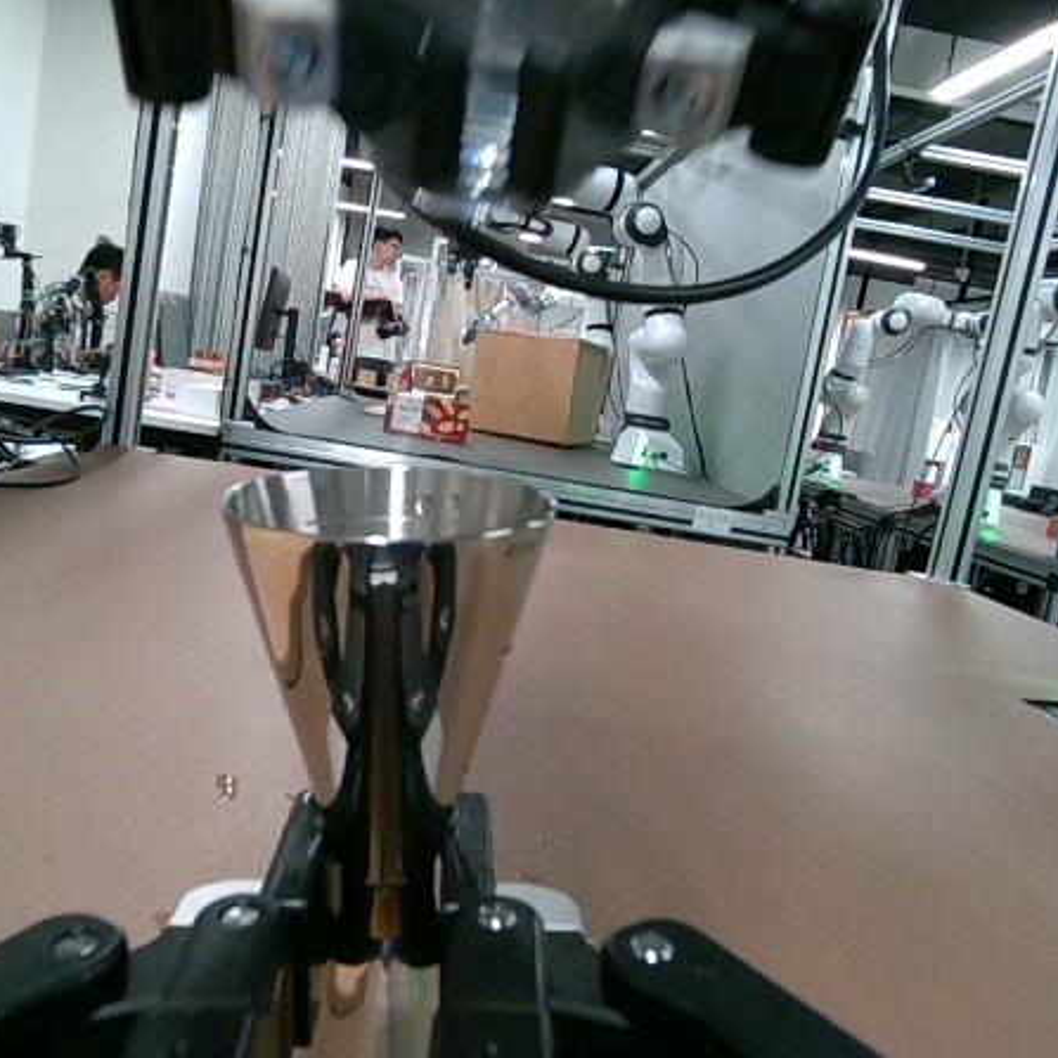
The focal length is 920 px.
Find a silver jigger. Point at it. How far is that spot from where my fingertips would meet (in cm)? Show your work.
Where the fingertips would meet: pixel (390, 846), depth ≈ 16.4 cm
Silver jigger: pixel (389, 578), depth ≈ 10.4 cm
Ahead = object depth − fingertip depth = 10.4 − 16.4 = -6.0 cm
Right of the fingertips ≈ 0.4 cm
Down from the fingertips ≈ -5.3 cm
Straight-line distance = √(ahead² + right² + down²) = √((-6.0)² + 0.4² + (-5.3)²) = 8.0 cm
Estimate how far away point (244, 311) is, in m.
1.957
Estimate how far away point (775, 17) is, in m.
0.197
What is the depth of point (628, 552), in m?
1.122
